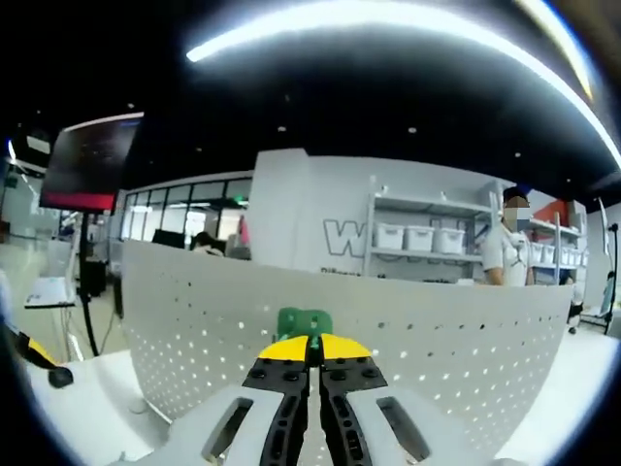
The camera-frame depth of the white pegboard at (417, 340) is 0.14 meters.
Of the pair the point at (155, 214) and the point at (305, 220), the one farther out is the point at (155, 214).
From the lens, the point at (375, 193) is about 2.02 meters away.
